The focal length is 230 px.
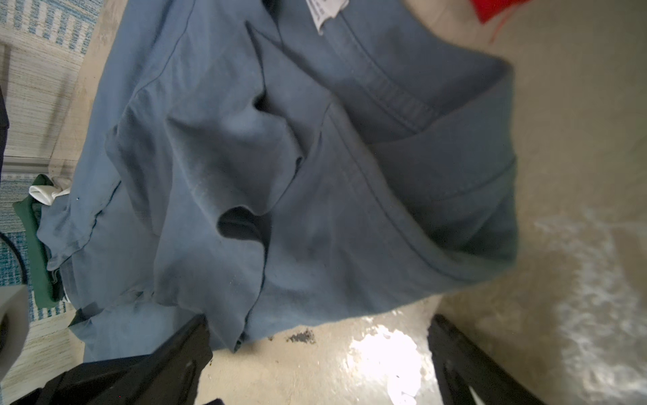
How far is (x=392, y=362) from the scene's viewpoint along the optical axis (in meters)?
0.11

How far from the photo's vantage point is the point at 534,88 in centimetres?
7.7

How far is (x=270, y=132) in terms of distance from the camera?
0.412ft

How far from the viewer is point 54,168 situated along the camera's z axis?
55.8 cm

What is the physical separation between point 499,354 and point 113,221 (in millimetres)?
409

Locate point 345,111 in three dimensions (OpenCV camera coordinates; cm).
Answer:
(1.3, -4.0, 10.9)

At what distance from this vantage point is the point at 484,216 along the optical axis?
82 millimetres

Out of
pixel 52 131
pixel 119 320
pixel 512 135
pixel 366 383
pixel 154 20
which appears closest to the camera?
pixel 512 135

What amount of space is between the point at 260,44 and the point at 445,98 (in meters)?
0.10

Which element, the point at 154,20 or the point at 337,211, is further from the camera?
the point at 154,20

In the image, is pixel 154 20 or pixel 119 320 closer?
pixel 154 20

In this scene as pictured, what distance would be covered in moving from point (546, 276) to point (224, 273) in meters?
0.17

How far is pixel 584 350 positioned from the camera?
0.07 m

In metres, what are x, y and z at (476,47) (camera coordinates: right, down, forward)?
(0.059, -0.054, 0.085)

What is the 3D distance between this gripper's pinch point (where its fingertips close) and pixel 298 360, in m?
0.07

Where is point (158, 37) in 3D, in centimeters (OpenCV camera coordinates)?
(-14.8, -14.0, 20.8)

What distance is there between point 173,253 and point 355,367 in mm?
153

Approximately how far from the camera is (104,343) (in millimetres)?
292

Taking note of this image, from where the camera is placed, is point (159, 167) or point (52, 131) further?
point (52, 131)

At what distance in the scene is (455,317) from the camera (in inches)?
3.68

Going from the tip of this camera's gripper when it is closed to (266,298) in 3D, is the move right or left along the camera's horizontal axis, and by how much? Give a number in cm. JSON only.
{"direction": "left", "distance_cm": 3.2}

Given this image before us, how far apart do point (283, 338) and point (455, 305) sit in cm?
10.7

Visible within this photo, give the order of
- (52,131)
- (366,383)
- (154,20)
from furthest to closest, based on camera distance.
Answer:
(52,131), (154,20), (366,383)

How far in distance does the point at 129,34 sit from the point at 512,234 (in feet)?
1.02

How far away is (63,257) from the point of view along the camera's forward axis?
40.2cm

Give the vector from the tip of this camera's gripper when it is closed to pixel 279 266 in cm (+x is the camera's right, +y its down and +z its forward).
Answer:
(-2.2, -1.5, 3.6)

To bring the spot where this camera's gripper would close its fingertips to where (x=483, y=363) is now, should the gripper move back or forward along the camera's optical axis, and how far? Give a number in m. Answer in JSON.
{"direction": "back", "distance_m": 0.027}
